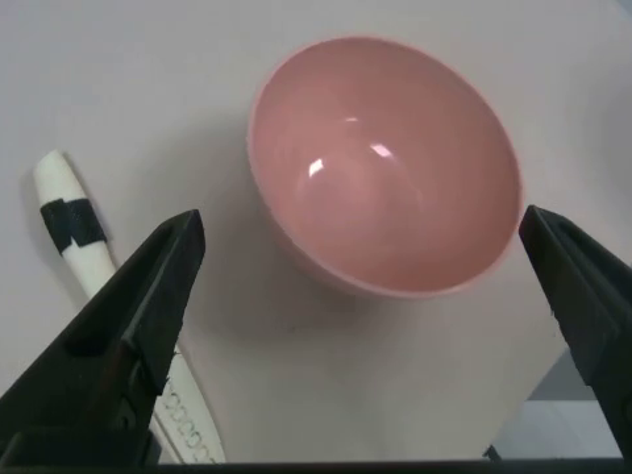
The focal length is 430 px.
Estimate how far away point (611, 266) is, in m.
0.095
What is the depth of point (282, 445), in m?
0.215
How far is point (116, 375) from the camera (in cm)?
7.4
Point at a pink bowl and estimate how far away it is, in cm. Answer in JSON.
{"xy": [382, 159], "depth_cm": 27.8}
